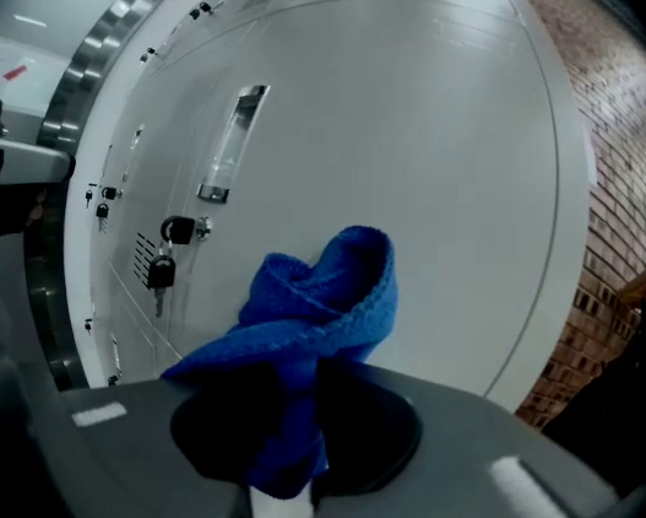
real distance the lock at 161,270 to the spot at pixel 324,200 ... 5.3 inches
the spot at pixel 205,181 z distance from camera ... 5.3 inches
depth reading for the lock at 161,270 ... 4.4 inches
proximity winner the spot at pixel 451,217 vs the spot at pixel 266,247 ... the spot at pixel 451,217
